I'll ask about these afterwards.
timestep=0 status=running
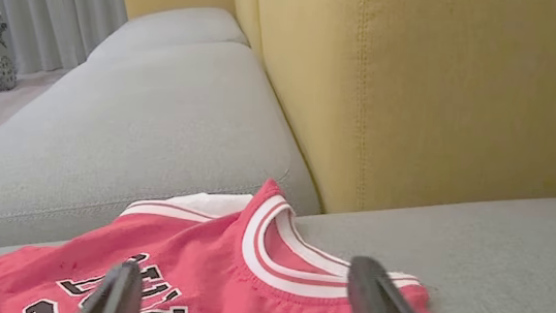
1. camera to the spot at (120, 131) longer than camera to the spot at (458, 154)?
Yes
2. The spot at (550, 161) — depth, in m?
About 0.591 m
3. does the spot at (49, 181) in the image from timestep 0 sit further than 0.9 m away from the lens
No
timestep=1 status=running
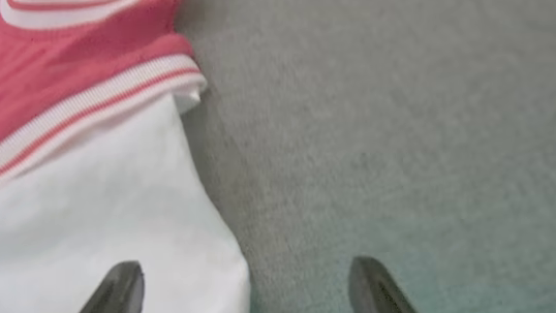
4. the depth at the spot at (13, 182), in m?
About 0.157 m
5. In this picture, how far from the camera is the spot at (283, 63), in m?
About 0.196 m
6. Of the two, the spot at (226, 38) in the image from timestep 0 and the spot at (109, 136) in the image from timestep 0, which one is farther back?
The spot at (226, 38) in the image from timestep 0
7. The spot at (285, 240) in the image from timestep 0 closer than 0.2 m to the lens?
No
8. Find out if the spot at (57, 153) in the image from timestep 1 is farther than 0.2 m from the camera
No
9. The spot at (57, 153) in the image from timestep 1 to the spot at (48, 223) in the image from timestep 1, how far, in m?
About 0.029 m
